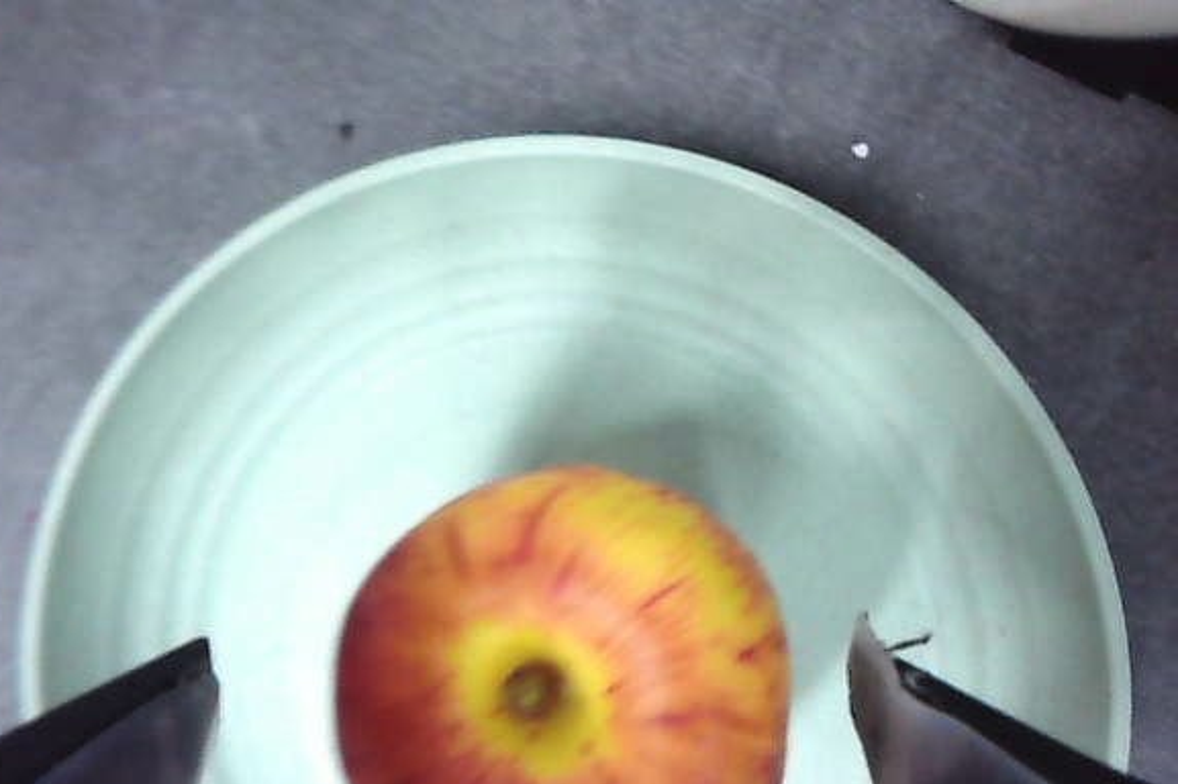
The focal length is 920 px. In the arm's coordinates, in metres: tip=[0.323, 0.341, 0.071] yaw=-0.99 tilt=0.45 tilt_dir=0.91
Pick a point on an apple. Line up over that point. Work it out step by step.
Apple: at (564, 697)
Spot straight below the gripper: (539, 664)
Offset right in the picture ≈ 0.004 m
Offset up in the picture ≈ -0.003 m
Picture right, in the arm's axes = (cos(yaw), sin(yaw)) = (cos(-0.99), sin(-0.99)) = (0.549, -0.836)
Picture up, in the arm's axes = (-sin(yaw), cos(yaw)) = (0.836, 0.549)
Move = offset right × picture right + offset up × picture up = 0.004 × (0.549, -0.836) + (-0.003) × (0.836, 0.549) = (0.000, -0.005) m
Goal = tip + move = (0.323, 0.341) + (0.000, -0.005) = (0.323, 0.336) m
Length of the move = √(0.000² + (-0.005)²) = 0.005 m
Lined up already (within 0.02 m)? 0.005 < 0.02, so yes
